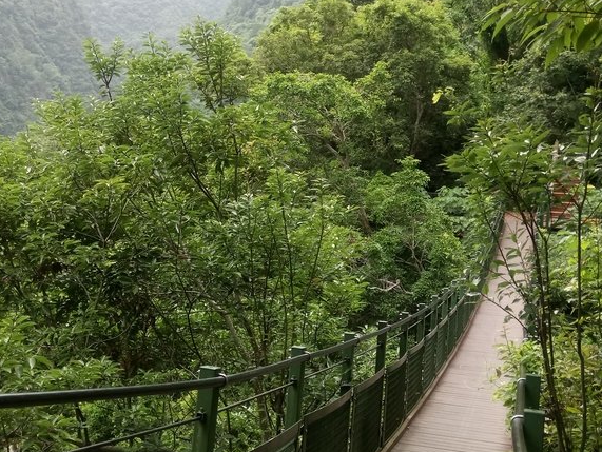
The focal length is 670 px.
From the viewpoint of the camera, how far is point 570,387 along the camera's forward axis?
5238mm

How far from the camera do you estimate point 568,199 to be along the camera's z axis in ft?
13.1

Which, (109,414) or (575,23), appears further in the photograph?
(109,414)

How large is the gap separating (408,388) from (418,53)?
702 inches

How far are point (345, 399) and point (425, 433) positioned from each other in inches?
114

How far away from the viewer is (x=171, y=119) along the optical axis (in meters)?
7.32

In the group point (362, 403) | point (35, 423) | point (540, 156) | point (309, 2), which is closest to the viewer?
point (540, 156)

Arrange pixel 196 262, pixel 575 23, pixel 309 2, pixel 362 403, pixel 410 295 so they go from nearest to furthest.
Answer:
pixel 575 23 < pixel 362 403 < pixel 196 262 < pixel 410 295 < pixel 309 2

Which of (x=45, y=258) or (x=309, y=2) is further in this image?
(x=309, y=2)

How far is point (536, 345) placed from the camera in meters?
6.30

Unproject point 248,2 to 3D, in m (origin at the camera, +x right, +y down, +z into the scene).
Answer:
(-4.84, -20.26, 60.51)

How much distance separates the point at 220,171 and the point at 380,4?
60.1ft

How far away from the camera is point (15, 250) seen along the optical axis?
654 centimetres

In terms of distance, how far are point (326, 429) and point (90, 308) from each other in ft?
9.46

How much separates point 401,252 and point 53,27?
5531 cm

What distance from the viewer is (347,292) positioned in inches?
304

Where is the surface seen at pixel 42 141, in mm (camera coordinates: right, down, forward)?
(-3307, -1080, 8340)

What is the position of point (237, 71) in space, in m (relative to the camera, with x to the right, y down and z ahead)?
(-0.84, -2.03, 8.74)

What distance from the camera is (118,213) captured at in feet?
22.6

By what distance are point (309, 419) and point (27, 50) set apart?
58652 mm

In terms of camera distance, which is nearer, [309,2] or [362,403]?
[362,403]

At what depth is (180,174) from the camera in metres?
7.76

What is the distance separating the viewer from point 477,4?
29.8 m
